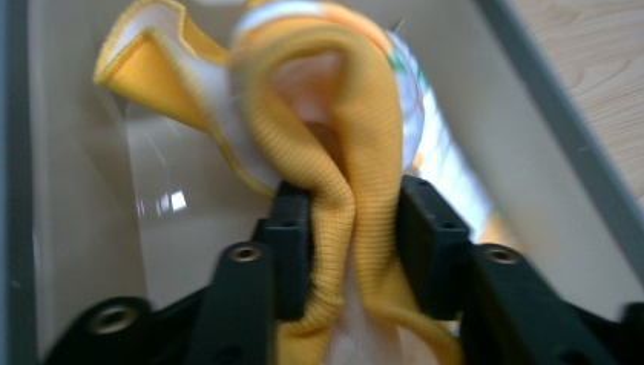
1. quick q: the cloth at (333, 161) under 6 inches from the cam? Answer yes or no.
yes
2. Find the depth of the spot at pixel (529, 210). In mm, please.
154 millimeters
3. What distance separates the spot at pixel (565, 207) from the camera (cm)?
13.9 centimeters
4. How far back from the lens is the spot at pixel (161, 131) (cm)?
18.5 centimeters
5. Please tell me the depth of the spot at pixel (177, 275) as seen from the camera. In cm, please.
16.1 centimeters
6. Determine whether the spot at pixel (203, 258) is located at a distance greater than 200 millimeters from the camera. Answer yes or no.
no
